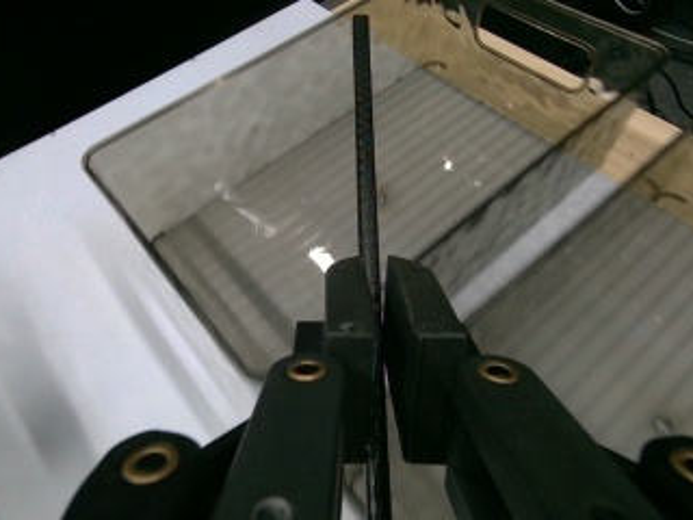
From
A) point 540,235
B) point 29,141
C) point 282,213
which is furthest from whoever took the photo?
point 29,141

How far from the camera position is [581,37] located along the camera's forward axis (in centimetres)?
26.8

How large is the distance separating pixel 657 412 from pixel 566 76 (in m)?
0.19

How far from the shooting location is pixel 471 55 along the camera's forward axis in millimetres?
334

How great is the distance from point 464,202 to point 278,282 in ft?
0.40

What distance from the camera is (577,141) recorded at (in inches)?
8.79

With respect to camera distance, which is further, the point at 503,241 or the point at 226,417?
the point at 503,241

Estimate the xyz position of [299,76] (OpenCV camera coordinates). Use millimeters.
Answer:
(-29, -112, 286)

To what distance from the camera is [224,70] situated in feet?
1.23

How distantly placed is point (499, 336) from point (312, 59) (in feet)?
0.63

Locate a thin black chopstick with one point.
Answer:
[362,152]

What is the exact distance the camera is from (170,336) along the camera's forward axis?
250 mm

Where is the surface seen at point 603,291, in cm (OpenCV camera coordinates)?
(13.5, 1.7, 25.2)

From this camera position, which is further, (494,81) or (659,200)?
(494,81)

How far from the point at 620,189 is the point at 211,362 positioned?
0.20m

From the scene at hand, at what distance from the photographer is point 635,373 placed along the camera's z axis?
228mm

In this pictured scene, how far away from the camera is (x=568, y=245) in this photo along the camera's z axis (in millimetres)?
202

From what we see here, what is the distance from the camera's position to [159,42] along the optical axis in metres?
0.44
